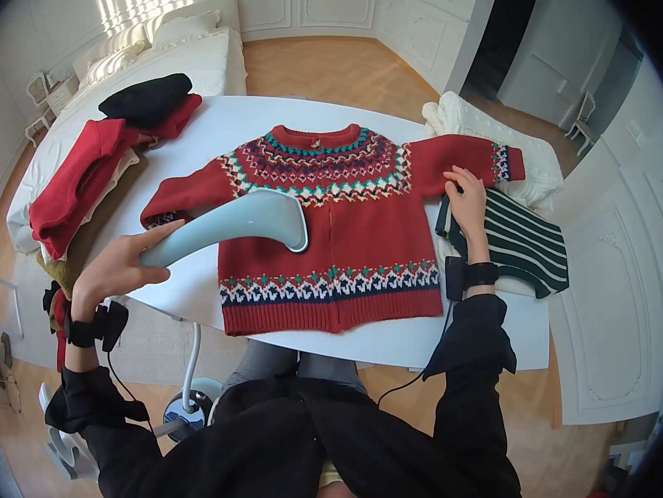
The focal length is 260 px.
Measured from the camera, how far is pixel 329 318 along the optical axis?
361mm

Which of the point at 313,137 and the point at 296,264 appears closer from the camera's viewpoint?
the point at 296,264

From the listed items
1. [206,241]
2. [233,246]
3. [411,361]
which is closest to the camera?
[206,241]

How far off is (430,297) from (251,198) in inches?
12.58

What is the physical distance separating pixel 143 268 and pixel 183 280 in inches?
5.19

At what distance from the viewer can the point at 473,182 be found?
1.305ft

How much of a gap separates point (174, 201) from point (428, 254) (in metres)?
0.44

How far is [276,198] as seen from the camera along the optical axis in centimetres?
38.4

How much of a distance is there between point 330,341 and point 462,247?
0.889 feet

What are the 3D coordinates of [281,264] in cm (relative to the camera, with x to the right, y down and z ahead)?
(-7.8, 2.5, 38.9)

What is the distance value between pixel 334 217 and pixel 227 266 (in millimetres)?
190

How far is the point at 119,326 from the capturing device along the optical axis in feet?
0.73

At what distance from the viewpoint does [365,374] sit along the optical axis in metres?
1.02

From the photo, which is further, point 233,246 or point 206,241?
point 233,246

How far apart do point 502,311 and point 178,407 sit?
3.260ft

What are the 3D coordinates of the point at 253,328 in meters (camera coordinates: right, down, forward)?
(-0.112, 0.115, 0.344)

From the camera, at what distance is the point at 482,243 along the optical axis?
1.205 ft

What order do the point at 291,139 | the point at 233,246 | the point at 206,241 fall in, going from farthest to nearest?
1. the point at 291,139
2. the point at 233,246
3. the point at 206,241

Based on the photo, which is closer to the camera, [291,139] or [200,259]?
[200,259]

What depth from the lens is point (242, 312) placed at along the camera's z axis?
0.35 m

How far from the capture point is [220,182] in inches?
16.86

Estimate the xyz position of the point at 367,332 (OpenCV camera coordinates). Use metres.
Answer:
(0.054, 0.124, 0.365)

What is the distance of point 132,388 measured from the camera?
81.9cm
